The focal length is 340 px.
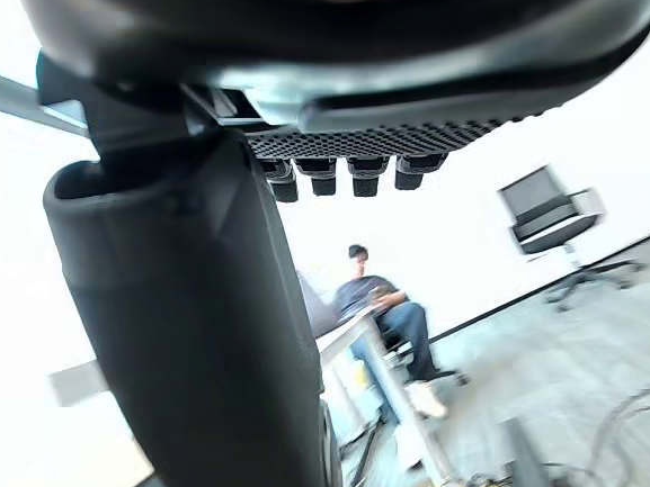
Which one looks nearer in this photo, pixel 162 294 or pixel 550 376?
pixel 162 294

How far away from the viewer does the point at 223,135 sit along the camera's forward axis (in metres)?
0.062

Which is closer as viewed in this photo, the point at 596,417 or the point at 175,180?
the point at 175,180

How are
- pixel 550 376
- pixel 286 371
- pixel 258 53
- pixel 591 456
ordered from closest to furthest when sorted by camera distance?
pixel 258 53 → pixel 286 371 → pixel 591 456 → pixel 550 376

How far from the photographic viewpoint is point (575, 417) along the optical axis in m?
1.223

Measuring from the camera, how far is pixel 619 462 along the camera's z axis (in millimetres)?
940

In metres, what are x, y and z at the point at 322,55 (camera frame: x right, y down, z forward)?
(0.000, -0.025, 0.047)

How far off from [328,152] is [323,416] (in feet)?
0.228

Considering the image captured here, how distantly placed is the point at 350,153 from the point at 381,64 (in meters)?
0.055

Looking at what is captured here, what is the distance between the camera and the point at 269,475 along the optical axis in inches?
2.71

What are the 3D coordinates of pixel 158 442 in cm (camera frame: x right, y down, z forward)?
(-2.9, 3.5, 6.1)

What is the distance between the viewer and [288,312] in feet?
0.238

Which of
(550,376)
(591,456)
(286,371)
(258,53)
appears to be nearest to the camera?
(258,53)

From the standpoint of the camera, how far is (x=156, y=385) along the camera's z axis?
5.8 cm

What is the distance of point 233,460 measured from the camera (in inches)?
2.57

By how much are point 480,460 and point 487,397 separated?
1.572 feet

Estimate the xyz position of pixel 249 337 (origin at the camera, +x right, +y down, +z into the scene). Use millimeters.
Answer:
(-13, 17, 62)

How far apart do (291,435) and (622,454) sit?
1.377 metres

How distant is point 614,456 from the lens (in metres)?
0.970

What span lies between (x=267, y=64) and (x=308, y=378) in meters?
0.064

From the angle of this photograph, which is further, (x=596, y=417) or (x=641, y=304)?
(x=641, y=304)

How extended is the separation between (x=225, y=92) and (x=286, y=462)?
7.1 centimetres

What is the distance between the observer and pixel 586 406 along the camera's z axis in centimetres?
124.4
